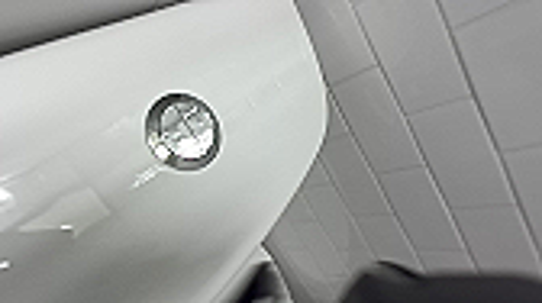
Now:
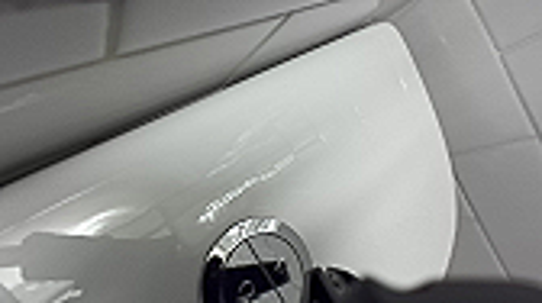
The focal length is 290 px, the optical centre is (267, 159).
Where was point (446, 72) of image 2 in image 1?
[321, 20]
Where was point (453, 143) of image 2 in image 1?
[330, 77]
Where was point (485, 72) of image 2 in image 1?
[345, 19]
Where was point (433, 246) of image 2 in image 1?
[309, 139]
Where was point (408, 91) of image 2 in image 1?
[291, 31]
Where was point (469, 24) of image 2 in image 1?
out of view
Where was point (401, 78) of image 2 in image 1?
[286, 21]
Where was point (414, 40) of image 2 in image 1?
out of view
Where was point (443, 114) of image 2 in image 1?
[322, 54]
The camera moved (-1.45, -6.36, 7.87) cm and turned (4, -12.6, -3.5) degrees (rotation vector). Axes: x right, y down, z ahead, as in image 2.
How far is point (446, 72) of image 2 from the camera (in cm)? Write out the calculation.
Same point in image 1: (321, 20)
Lens distortion: small
Without the rotation = (321, 20) rotated by (-4, 12.6, 3.5) degrees = (396, 41)
Parallax in x = 396 - 446 = -50 px
Pixels from centre = 396 - 267 = 129 px
Depth = (focal length × move right - pixels from centre × move ahead) / parallax = (290 × (-1.45) - 129 × 7.87) / (-50) = (-420.5 - 1015.23) / (-50) = -1435.73 / (-50) = 28.7 cm
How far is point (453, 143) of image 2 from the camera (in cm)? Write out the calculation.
Same point in image 1: (330, 77)
Lens distortion: small
Without the rotation = (330, 77) rotated by (-4, 12.6, 3.5) degrees = (404, 99)
Parallax in x = 404 - 453 = -49 px
Pixels from centre = 404 - 267 = 137 px
Depth = (focal length × move right - pixels from centre × move ahead) / parallax = (290 × (-1.45) - 137 × 7.87) / (-49) = (-420.5 - 1078.19) / (-49) = -1498.69 / (-49) = 30.6 cm
